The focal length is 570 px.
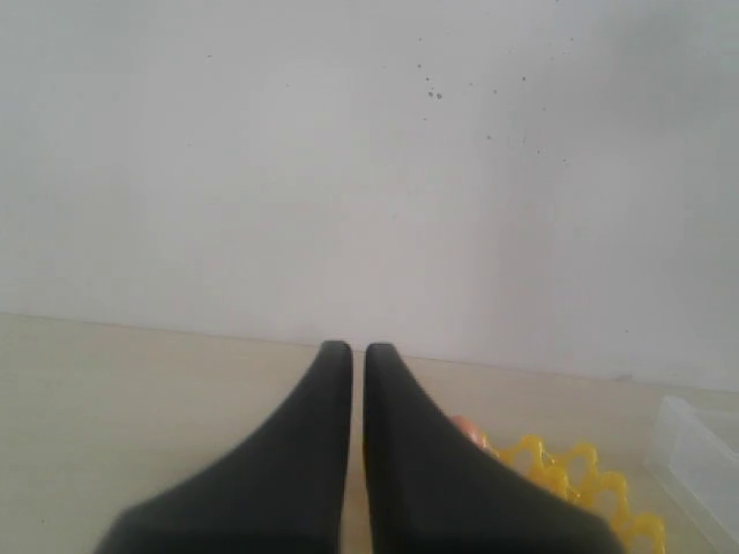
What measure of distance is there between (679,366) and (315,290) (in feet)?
1.52

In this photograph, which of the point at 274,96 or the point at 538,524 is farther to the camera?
the point at 274,96

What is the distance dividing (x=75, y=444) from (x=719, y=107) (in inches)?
28.13

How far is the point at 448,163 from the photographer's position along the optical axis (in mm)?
641

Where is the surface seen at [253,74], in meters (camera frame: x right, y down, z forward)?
(-0.122, -0.189, 0.610)

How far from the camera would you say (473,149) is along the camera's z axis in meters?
0.64

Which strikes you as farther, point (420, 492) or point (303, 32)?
point (303, 32)

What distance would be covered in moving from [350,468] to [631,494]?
494 millimetres

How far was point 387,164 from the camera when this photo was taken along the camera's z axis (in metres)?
0.64

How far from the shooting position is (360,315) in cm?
69.0

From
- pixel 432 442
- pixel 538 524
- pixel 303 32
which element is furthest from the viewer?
pixel 303 32

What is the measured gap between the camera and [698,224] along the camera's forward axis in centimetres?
66.5

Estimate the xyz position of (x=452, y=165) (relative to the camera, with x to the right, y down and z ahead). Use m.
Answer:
(0.096, -0.097, 0.642)

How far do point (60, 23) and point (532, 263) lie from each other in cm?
57.7

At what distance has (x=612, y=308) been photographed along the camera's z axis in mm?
695

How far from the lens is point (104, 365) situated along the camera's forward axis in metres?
0.59

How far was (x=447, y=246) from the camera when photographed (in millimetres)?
668

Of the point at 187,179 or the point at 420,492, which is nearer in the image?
the point at 420,492

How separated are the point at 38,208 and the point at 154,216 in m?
0.13

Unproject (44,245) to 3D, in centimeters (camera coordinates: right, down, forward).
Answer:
(-36.9, -0.7, 65.7)

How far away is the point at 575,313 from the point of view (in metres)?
0.70

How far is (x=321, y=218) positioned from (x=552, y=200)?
26.6 centimetres

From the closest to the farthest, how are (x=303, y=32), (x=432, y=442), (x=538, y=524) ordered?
(x=538, y=524) < (x=432, y=442) < (x=303, y=32)
